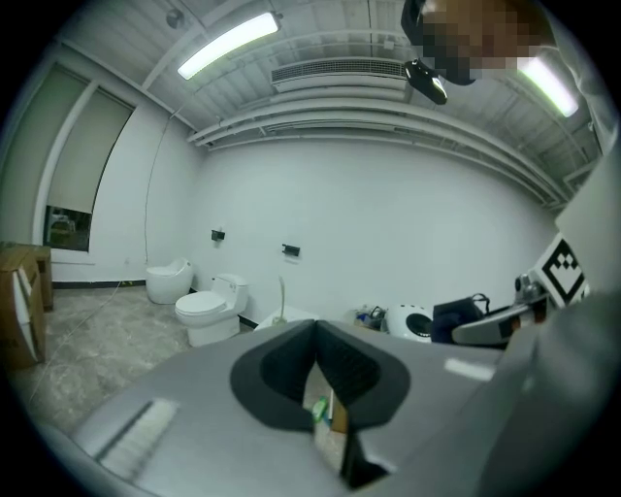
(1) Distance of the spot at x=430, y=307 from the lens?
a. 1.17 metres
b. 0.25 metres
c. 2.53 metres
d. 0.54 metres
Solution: a. 1.17 metres
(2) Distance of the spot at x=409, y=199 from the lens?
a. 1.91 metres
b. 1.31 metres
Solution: b. 1.31 metres
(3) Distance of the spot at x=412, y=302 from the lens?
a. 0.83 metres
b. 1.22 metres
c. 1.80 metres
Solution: b. 1.22 metres
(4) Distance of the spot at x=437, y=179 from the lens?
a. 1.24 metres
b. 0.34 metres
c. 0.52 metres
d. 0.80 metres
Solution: a. 1.24 metres
